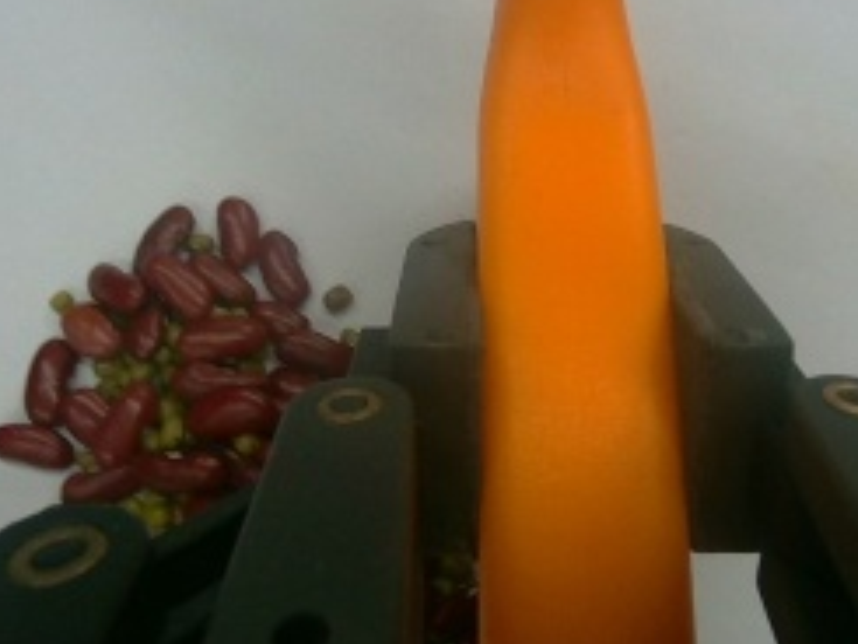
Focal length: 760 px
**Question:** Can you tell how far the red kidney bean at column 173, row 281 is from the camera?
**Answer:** Approximately 5.7 inches

